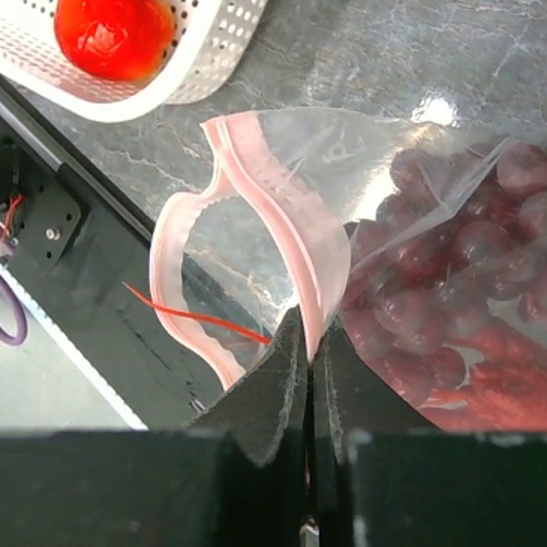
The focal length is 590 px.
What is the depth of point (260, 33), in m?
0.41
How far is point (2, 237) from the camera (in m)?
0.53
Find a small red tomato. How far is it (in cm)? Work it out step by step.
Position in the image: (111, 21)
Endpoints: (57, 7), (168, 44)
Size in pixels = sqrt((168 - 57)^2 + (44 - 7)^2) = 117 px
Actual size: about 7.5 cm
Depth = focal length * actual size / size in pixels = 590 * 7.5 / 117 = 37.8 cm
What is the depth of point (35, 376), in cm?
51.9
